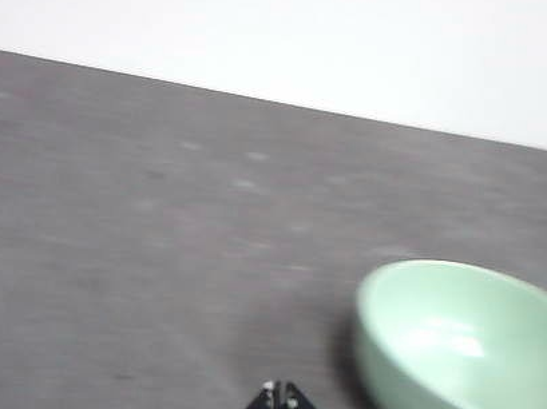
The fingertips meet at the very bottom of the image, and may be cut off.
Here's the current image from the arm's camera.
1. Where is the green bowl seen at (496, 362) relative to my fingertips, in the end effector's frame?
right by 13.0 cm, down by 10.1 cm, forward by 20.9 cm
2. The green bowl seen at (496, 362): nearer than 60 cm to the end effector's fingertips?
yes
